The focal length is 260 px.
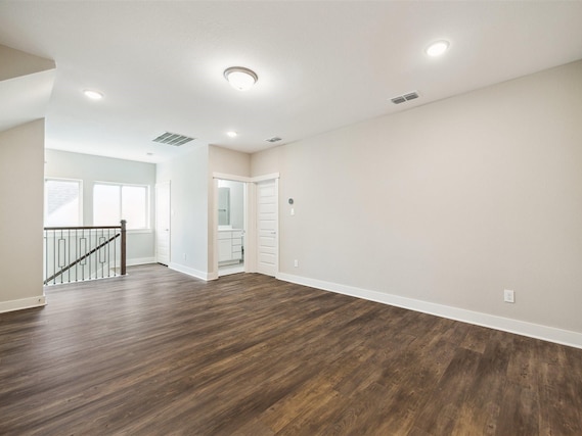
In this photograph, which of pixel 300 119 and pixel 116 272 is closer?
pixel 300 119

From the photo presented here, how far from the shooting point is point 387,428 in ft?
4.88

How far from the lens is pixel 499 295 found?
2.79m

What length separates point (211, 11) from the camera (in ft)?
6.49

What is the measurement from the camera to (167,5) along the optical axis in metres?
1.93

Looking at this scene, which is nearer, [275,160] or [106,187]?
[275,160]

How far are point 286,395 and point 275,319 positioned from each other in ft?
4.66

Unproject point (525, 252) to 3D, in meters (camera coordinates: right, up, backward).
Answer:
(2.53, -0.37, -2.65)

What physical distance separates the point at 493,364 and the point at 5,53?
203 inches

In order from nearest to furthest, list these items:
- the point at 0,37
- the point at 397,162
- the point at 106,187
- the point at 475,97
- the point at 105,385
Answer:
1. the point at 105,385
2. the point at 0,37
3. the point at 475,97
4. the point at 397,162
5. the point at 106,187

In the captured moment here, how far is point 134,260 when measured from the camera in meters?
7.21

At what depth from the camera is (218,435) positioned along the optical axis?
57.9 inches

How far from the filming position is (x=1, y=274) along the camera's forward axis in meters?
3.56

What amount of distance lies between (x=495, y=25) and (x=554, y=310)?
2749mm

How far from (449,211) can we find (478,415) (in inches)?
88.4

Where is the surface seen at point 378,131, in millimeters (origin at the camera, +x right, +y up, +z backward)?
(1368, 1344, -3901)

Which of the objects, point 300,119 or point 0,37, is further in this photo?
point 300,119

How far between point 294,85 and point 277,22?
96 cm

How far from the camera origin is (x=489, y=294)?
2.86 meters

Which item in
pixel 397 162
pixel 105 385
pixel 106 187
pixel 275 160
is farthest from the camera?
pixel 106 187

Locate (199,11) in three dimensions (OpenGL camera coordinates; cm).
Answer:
(-68, 157, -198)

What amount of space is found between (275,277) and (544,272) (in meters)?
4.26

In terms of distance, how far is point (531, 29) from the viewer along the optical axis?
2.03m
